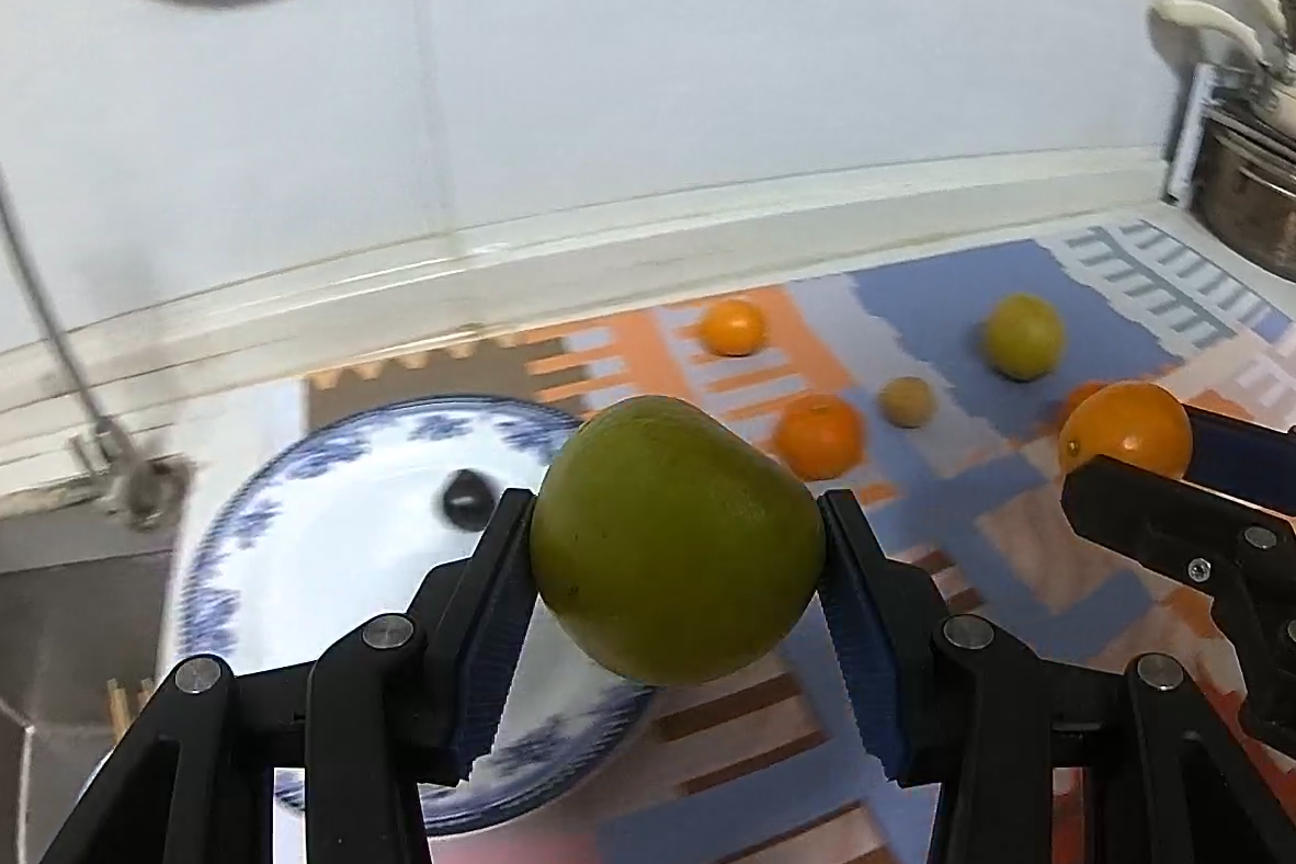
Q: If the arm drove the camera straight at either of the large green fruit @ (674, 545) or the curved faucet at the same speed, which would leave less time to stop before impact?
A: the large green fruit
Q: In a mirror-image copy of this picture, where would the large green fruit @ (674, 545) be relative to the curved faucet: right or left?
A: left
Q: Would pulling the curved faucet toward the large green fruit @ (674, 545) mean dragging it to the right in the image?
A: yes
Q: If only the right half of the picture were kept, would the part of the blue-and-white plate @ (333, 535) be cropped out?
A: yes
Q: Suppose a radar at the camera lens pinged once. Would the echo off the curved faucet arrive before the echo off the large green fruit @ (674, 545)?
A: no
